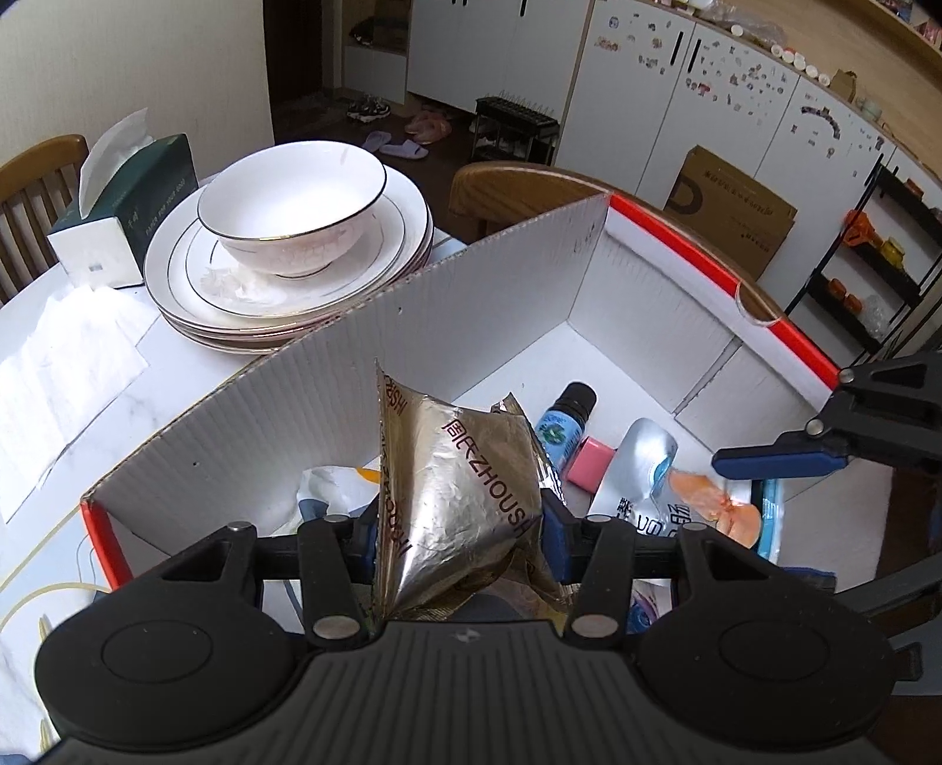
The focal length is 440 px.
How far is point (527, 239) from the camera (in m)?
0.195
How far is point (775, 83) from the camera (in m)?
0.920
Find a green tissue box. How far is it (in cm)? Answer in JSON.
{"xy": [130, 200], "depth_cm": 24.1}
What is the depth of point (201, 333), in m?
0.215
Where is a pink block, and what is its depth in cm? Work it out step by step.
Location: (592, 462)
Endpoints: (578, 487), (601, 442)
Apparent size = √((601 - 578)² + (487 - 442)²) = 51 px
Real size ≈ 2.6 cm
Distance = focal length × real size / apparent size = 440 × 2.6 / 51 = 22.4 cm
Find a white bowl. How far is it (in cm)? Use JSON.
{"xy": [295, 206], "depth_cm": 25.7}
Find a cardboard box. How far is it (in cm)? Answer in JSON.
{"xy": [501, 283], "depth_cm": 20.4}
